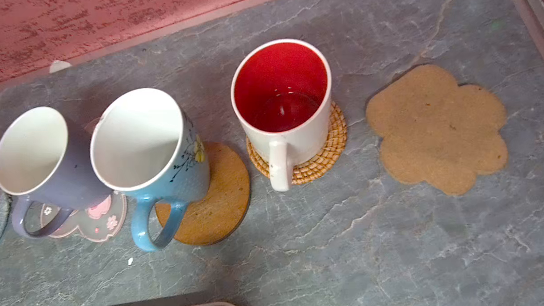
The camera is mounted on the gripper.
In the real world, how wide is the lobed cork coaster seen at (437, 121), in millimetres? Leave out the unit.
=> 119
